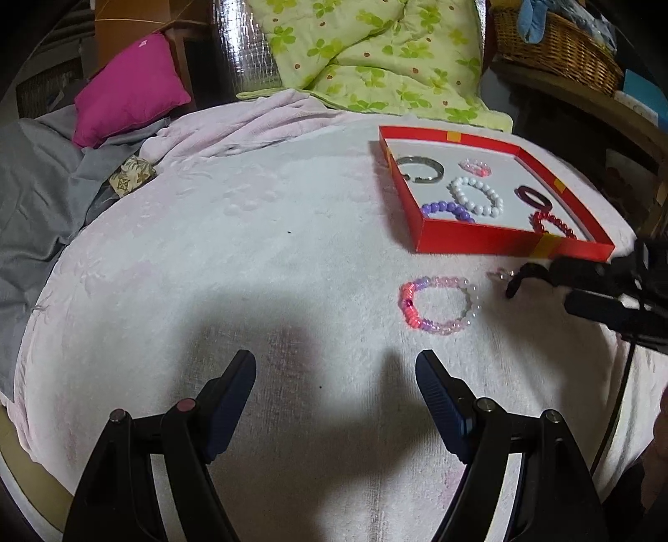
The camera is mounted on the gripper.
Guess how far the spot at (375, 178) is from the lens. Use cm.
Somewhere near 27.8 cm.

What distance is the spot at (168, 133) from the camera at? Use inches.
Estimated at 17.5 in.

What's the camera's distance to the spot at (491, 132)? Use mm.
Approximately 482 mm.

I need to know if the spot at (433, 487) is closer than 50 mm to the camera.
Nope.

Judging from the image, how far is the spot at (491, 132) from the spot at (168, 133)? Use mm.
That's roughly 813 mm.

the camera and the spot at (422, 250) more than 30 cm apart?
Nope.

